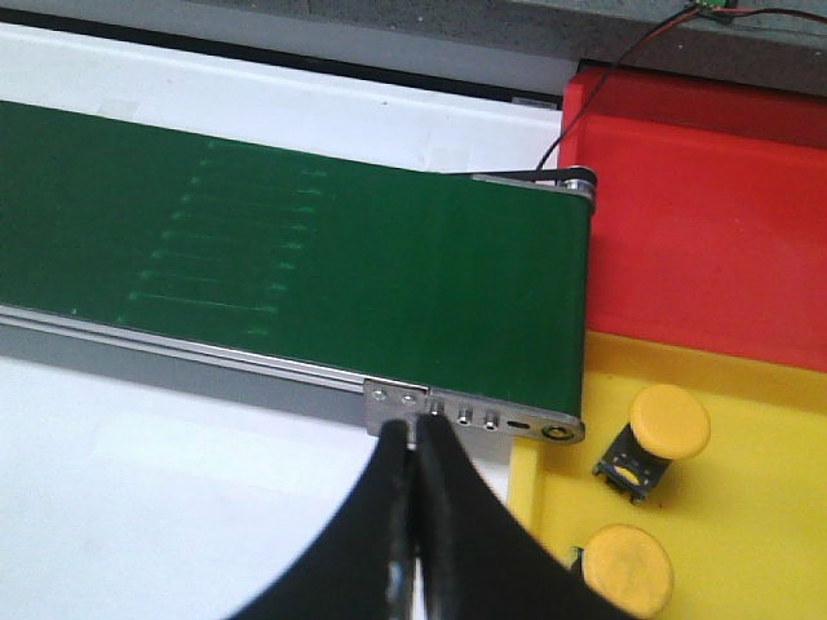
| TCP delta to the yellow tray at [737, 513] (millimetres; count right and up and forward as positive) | [+179, -170, +198] |
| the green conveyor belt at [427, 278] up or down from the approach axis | down |
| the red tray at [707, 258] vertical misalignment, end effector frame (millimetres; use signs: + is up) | -67 |
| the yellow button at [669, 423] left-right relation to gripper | right |
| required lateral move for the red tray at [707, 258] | right |
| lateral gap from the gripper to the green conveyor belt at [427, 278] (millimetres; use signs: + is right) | +5 |
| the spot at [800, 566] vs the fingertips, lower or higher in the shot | lower |
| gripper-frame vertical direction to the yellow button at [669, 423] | down |
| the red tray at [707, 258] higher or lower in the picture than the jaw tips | higher |
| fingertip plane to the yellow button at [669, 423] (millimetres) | 170 |
